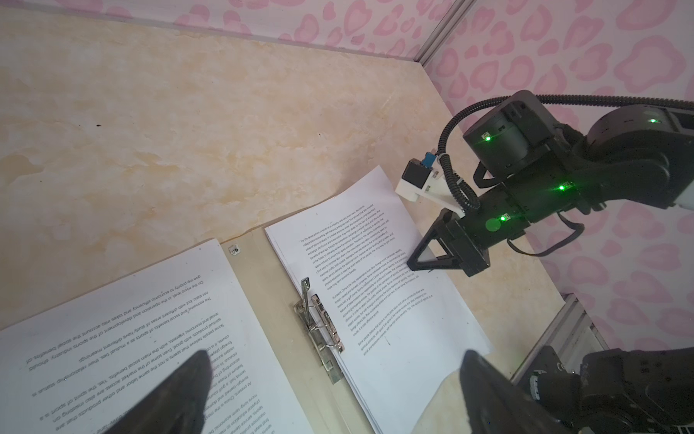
distance camera the spot at (109,362)
[1] 0.22 metres
[2] 0.12 metres
Answer:
[1]
Checking: how far is the spot at (441,365) from my camera right now?
[1] 0.68 metres
[2] 0.23 metres
[3] 0.39 metres
Answer:
[3]
At what distance from the camera does the spot at (106,51) appear?
[1] 0.34 metres
[2] 0.17 metres
Answer:
[1]
From this vantage point, how far off is the spot at (399,102)?
[1] 0.63 metres
[2] 0.97 metres
Answer:
[1]
What is the distance between the camera and the spot at (594,295)?
[1] 1.04 metres
[2] 0.64 metres
Answer:
[2]
Which lies at a shorter distance from the camera: the spot at (78,101) or the spot at (447,24)?
[1] the spot at (447,24)
[2] the spot at (78,101)
Answer:
[2]
